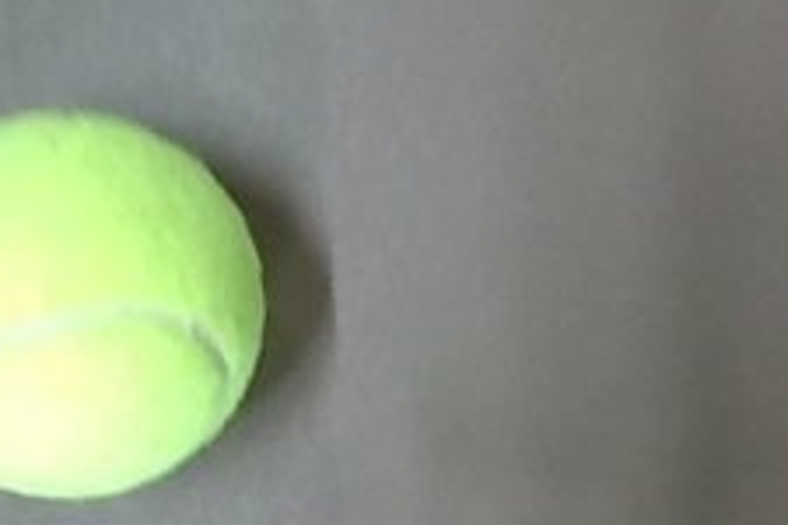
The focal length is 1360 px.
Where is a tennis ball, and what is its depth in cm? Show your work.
Location: (57, 264)
Endpoints: (37, 115), (85, 497)
Span in pixels = √((85 − 37)² + (497 − 115)²) = 385 px
Real span ≈ 6.6 cm
Depth = focal length × real span ÷ span in pixels = 1360 × 6.6 ÷ 385 = 23.3 cm
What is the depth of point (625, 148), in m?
0.268
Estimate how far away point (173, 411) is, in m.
0.228
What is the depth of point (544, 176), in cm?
26.8
